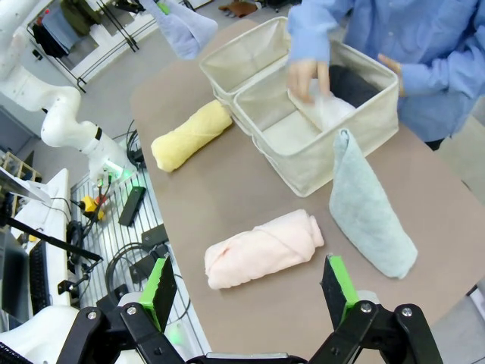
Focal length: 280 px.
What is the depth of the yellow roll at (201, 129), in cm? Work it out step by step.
Physical span ≈ 21.8 cm
Edges: (156, 161), (227, 111)
Span in the image = √((227 − 156)² + (161 − 111)²) = 87 px
Distance = focal length × physical span ÷ span in the image = 280 × 21.8 ÷ 87 = 70.2 cm
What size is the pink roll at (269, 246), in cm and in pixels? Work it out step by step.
Physical span ≈ 21.1 cm
Edges: (206, 269), (319, 229)
Span in the image = √((319 − 206)² + (269 − 229)²) = 120 px
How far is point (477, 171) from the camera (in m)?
1.171
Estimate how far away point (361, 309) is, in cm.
8.9
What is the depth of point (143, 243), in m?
0.814
